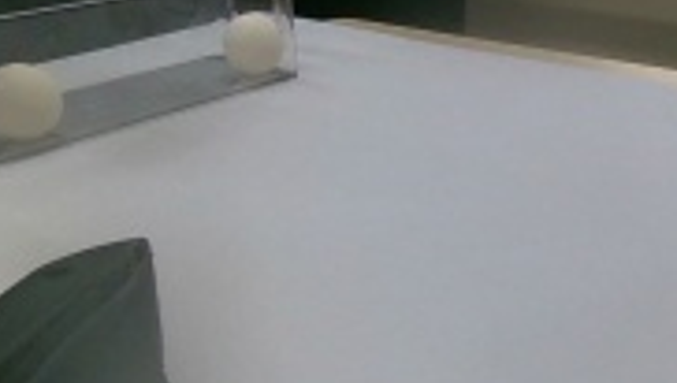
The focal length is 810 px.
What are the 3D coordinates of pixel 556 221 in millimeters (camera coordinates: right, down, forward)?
(89, 12, 320)

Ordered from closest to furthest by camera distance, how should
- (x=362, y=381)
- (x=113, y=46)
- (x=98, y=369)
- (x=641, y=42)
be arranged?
(x=98, y=369)
(x=362, y=381)
(x=113, y=46)
(x=641, y=42)

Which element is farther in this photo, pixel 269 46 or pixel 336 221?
pixel 269 46

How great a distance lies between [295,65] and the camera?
0.549m

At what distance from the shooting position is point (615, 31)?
1.665m

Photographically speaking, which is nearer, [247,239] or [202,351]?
[202,351]

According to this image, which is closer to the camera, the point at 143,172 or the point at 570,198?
the point at 570,198

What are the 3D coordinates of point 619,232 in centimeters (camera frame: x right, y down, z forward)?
(11.1, 1.6, 30.5)

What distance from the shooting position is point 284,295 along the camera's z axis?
0.290m

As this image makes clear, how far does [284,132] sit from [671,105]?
0.217m

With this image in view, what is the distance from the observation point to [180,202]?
0.376 m

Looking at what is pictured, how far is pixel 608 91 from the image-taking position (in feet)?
1.535

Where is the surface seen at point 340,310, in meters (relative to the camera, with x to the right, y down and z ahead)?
(0.002, 0.041, 0.277)

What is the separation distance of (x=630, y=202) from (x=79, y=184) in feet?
0.837

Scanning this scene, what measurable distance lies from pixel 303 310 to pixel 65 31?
23.5 cm

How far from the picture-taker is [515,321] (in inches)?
10.15

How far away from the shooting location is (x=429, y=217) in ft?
1.106

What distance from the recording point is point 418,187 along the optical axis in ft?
1.198

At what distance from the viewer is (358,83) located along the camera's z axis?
52.6 centimetres

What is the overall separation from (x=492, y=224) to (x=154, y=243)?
0.137 m

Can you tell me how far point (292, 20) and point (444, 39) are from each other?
0.210m

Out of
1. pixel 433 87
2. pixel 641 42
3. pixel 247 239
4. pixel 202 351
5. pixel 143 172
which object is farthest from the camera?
pixel 641 42

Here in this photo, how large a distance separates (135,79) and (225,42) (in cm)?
6.1
